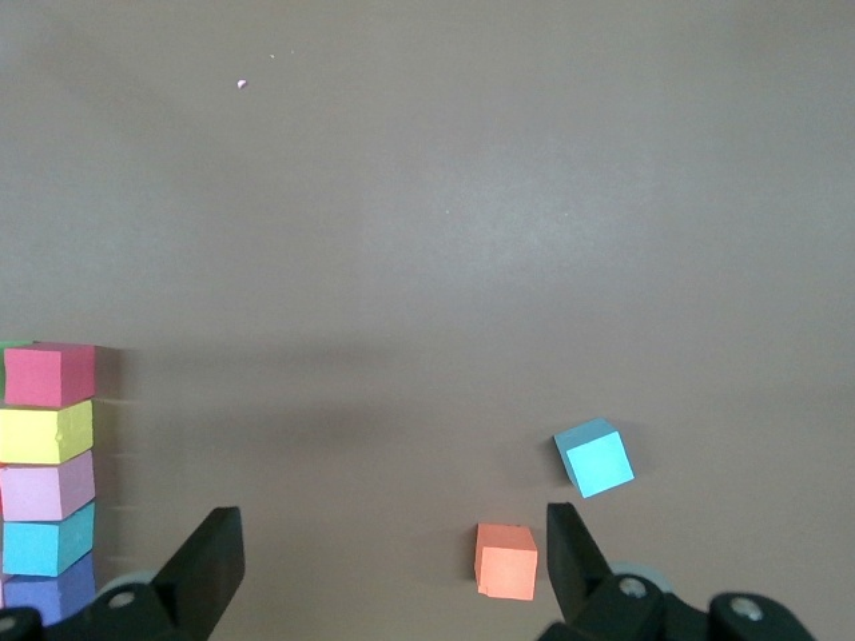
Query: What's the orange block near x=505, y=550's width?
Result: About 6.7 cm
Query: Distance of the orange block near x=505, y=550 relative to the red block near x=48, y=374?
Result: About 53.1 cm
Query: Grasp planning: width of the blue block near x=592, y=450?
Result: About 6.7 cm
